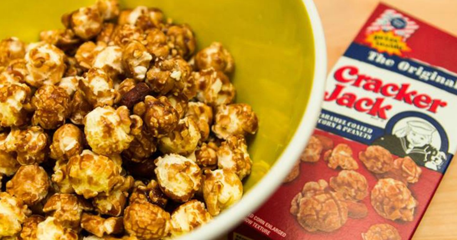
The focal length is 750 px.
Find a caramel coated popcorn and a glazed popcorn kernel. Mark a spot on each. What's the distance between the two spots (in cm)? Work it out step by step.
Caramel coated popcorn: pixel (221, 190), depth ≈ 35.3 cm
Glazed popcorn kernel: pixel (93, 174), depth ≈ 33.8 cm
Difference across the image ≈ 5.8 cm
Depth difference = 35.3 - 33.8 = 1.5 cm
Straight-line distance = √(difference across the image² + depth difference²) = √(5.8² + 1.5²) = 6.0 cm
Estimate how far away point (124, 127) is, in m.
0.346
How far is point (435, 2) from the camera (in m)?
0.511
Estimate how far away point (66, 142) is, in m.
0.351
